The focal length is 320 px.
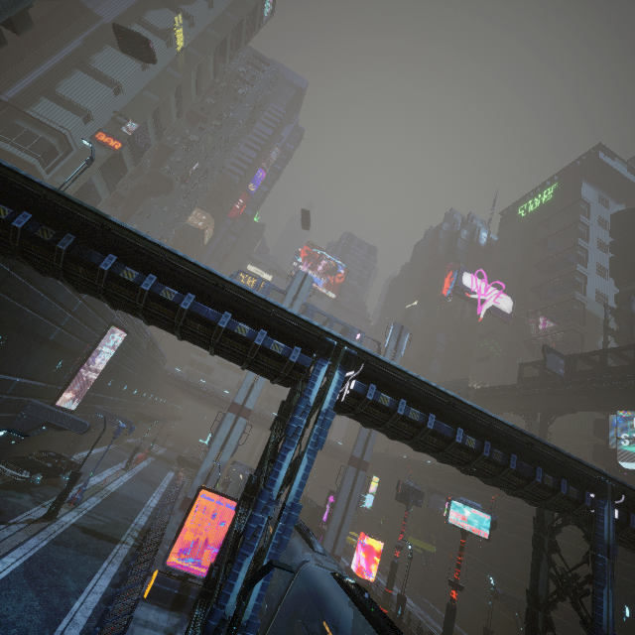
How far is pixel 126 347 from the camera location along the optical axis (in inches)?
1178

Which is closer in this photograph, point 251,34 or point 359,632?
point 359,632

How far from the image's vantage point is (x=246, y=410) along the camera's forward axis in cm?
3216

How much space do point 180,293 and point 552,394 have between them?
38.0 meters

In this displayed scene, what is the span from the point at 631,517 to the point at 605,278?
6112cm

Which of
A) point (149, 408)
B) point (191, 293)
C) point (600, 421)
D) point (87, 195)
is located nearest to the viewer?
point (191, 293)

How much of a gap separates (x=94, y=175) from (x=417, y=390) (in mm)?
47824

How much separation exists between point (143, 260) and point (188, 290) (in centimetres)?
164

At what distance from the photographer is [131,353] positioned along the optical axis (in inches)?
1264

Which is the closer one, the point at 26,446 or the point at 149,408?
the point at 26,446

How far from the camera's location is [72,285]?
11.1 meters

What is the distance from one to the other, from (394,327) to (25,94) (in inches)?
2019

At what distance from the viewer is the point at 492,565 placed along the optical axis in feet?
98.4

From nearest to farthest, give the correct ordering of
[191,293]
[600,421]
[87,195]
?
1. [191,293]
2. [600,421]
3. [87,195]

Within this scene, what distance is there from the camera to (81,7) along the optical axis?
4212cm

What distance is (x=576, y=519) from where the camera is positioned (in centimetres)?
1411

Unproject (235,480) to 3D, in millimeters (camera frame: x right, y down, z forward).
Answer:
(-8125, 16201, 31516)

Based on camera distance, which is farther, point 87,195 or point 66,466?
point 87,195

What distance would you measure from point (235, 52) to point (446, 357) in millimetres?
78361

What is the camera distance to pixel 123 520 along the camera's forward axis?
21.3 metres

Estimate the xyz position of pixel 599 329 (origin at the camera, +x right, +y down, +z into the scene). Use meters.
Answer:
(47.40, 2.08, 53.31)

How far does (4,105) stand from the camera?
35.9m

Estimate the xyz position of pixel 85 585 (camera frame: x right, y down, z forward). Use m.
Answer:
(-9.82, 11.37, 13.45)
